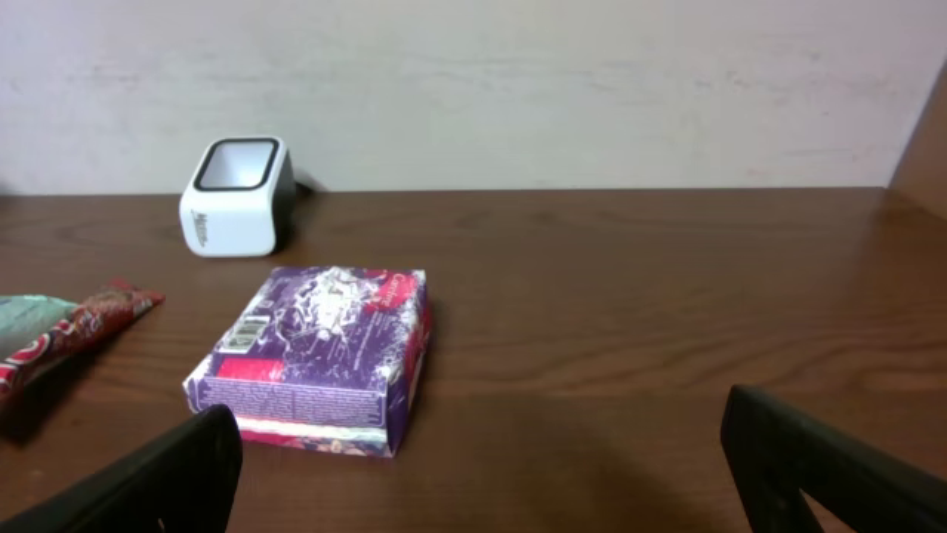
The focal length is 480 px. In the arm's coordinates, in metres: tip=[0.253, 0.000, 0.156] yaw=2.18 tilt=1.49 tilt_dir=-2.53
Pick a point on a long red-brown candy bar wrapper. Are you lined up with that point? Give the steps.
Long red-brown candy bar wrapper: pixel (110, 310)
Going straight down, the gripper lands: below the picture
Offset right in the picture ≈ -0.274 m
Offset up in the picture ≈ 0.231 m
Picture right, in the arm's axes = (cos(yaw), sin(yaw)) = (cos(2.18), sin(2.18)) = (-0.572, 0.820)
Picture up, in the arm's axes = (-sin(yaw), cos(yaw)) = (-0.820, -0.572)
Move = offset right * picture right + offset up * picture up = -0.274 * (-0.572, 0.820) + 0.231 * (-0.820, -0.572) = (-0.033, -0.357) m
Target = tip + move = (0.253, 0.000) + (-0.033, -0.357) = (0.220, -0.357) m
Distance to move = sqrt((-0.033)^2 + (-0.357)^2) = 0.359 m
Lined up (within 0.02 m)? 0.359 >= 0.02, so no
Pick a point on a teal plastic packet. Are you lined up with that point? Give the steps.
Teal plastic packet: pixel (31, 311)
Going straight down, the gripper lands: below the picture
Offset right in the picture ≈ -0.321 m
Offset up in the picture ≈ 0.218 m
Picture right, in the arm's axes = (cos(yaw), sin(yaw)) = (cos(2.18), sin(2.18)) = (-0.572, 0.820)
Picture up, in the arm's axes = (-sin(yaw), cos(yaw)) = (-0.820, -0.572)
Move = offset right * picture right + offset up * picture up = -0.321 * (-0.572, 0.820) + 0.218 * (-0.820, -0.572) = (0.005, -0.388) m
Target = tip + move = (0.253, 0.000) + (0.005, -0.388) = (0.258, -0.388) m
Distance to move = sqrt(0.005^2 + (-0.388)^2) = 0.388 m
Lined up (within 0.02 m)? 0.388 >= 0.02, so no
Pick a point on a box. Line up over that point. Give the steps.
Box: pixel (311, 369)
Going straight down, the gripper lands: below the picture
Offset right in the picture ≈ -0.087 m
Offset up in the picture ≈ 0.133 m
Picture right, in the arm's axes = (cos(yaw), sin(yaw)) = (cos(2.18), sin(2.18)) = (-0.572, 0.820)
Picture up, in the arm's axes = (-sin(yaw), cos(yaw)) = (-0.820, -0.572)
Move = offset right * picture right + offset up * picture up = -0.087 * (-0.572, 0.820) + 0.133 * (-0.820, -0.572) = (-0.059, -0.147) m
Target = tip + move = (0.253, 0.000) + (-0.059, -0.147) = (0.194, -0.147) m
Distance to move = sqrt((-0.059)^2 + (-0.147)^2) = 0.158 m
Lined up before the move (within 0.02 m)? 0.158 >= 0.02, so no
